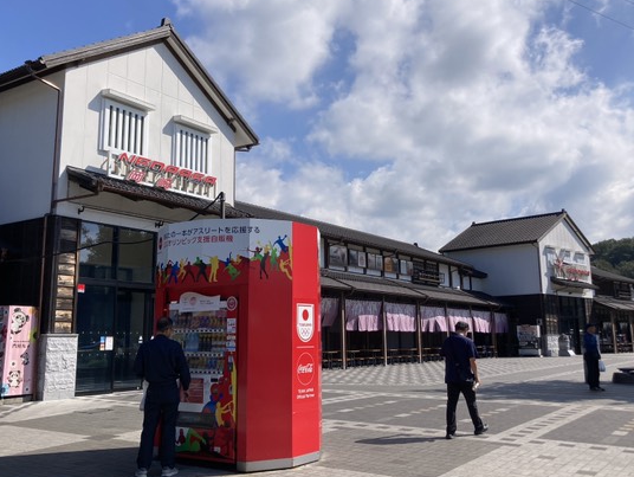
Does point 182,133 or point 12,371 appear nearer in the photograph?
point 12,371

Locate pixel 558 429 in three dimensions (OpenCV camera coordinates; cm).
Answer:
(386, 303, 969)

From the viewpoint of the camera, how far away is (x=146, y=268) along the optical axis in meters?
17.5

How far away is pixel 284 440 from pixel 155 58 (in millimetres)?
14413

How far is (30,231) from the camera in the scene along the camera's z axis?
15532 mm

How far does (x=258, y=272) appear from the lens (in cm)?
722

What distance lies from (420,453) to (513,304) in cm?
3516

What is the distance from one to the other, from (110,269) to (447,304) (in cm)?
2190

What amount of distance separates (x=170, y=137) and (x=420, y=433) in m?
12.4

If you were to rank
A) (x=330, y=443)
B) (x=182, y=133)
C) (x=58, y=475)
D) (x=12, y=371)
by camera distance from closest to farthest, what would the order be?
(x=58, y=475)
(x=330, y=443)
(x=12, y=371)
(x=182, y=133)

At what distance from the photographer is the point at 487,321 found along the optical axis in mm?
37310

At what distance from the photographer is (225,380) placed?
23.6 feet

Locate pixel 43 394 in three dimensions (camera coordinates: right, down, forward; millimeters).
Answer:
(-6418, 3653, 14459)

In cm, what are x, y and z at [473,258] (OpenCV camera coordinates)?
(1156, 147, 4445)

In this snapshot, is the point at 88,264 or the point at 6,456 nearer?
the point at 6,456

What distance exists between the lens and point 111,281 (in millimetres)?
16474

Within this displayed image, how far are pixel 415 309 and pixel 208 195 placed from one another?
1498 cm

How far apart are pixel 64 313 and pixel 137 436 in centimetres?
665

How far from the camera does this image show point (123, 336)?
16.8 m

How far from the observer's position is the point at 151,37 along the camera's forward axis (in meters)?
18.1

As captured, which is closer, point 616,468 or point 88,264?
point 616,468

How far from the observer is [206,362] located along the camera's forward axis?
291 inches

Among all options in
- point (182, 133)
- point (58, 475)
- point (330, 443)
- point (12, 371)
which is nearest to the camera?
point (58, 475)
